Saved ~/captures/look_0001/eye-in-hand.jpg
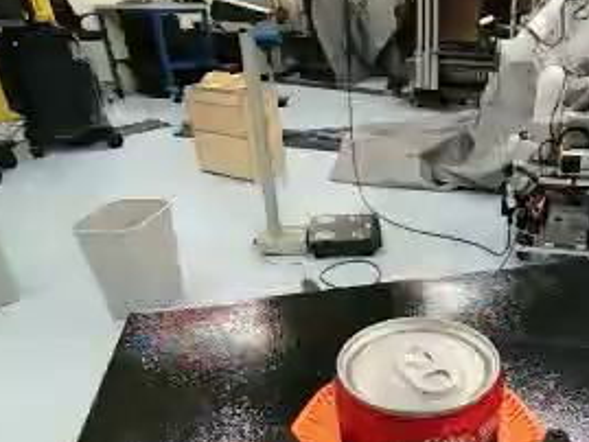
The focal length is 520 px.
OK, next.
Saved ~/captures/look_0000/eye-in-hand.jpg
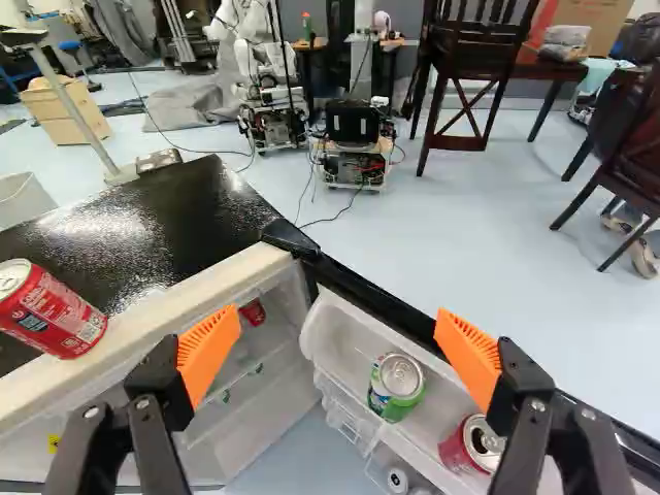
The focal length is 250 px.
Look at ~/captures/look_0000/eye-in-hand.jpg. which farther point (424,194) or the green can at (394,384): point (424,194)
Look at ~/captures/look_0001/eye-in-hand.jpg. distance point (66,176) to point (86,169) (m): 0.18
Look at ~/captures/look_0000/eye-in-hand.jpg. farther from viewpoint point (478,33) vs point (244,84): point (244,84)
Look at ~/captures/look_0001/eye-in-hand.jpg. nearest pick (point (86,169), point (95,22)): point (86,169)
